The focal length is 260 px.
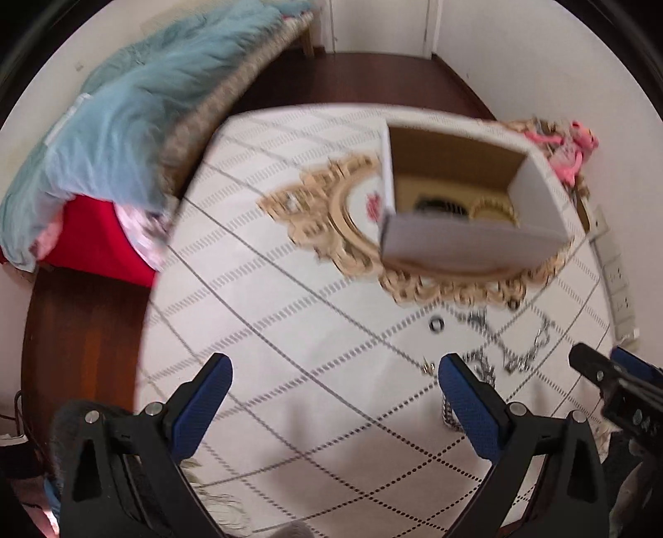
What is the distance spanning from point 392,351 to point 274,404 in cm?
10.5

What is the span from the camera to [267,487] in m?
0.154

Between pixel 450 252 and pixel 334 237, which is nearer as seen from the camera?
pixel 450 252

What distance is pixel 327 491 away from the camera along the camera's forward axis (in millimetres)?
152

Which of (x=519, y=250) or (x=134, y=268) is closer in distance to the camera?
(x=519, y=250)

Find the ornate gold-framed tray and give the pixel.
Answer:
(315,215)

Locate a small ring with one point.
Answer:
[436,324]

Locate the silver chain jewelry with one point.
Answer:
(523,362)

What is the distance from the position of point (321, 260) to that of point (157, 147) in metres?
0.338

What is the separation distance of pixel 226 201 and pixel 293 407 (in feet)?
0.763

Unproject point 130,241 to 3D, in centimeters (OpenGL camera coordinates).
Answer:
(-37.9, 7.4, -35.7)

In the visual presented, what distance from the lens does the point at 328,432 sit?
174 mm

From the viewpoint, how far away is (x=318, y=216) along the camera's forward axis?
0.830 ft

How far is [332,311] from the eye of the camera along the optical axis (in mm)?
214

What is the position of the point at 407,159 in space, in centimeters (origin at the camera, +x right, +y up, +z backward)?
(8.1, 13.4, -24.8)

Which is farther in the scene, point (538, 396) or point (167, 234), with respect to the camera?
point (167, 234)

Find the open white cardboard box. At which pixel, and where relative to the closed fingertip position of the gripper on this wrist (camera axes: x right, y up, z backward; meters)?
(468, 199), offset (0.156, 0.130, -0.123)

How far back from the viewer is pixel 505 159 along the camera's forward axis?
0.216m

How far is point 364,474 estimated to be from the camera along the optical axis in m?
0.158

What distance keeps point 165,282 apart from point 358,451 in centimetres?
25.0

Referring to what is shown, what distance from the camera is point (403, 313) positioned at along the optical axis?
0.209 metres
